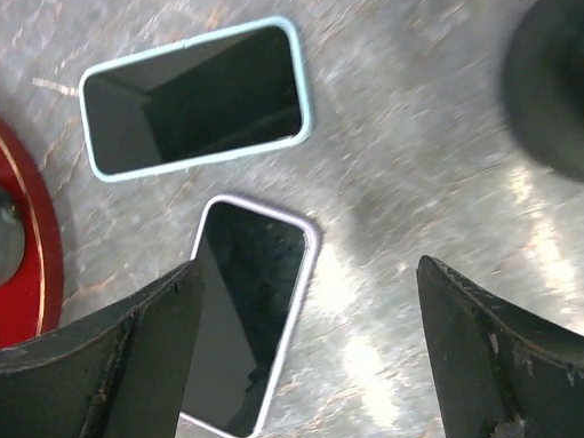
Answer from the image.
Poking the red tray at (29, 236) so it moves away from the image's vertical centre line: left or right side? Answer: right
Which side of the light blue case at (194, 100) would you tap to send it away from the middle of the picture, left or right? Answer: right
